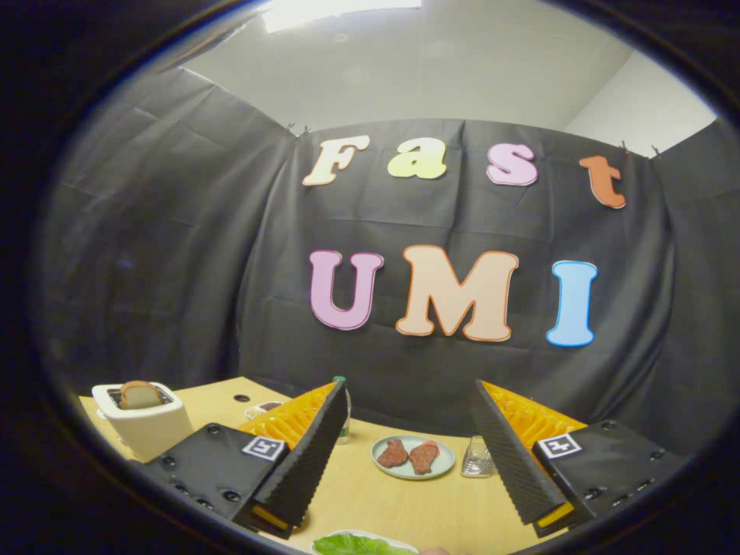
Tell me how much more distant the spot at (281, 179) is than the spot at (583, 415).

23.3 inches

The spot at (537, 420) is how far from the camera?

2.9 inches

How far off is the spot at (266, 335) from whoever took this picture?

36.8 inches

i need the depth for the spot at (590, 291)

22.8 inches

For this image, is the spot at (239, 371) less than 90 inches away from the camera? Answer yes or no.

yes

